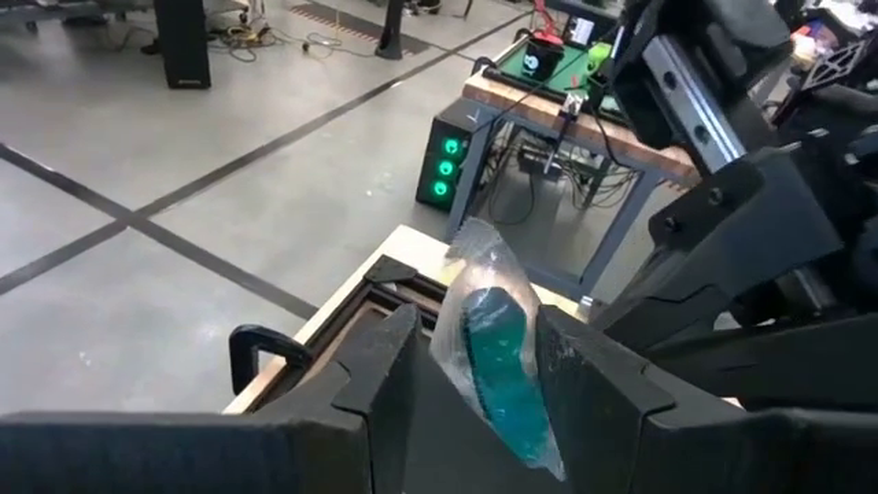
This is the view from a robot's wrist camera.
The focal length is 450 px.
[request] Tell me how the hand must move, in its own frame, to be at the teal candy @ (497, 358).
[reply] right by 3mm, then down by 3mm, then back by 8mm
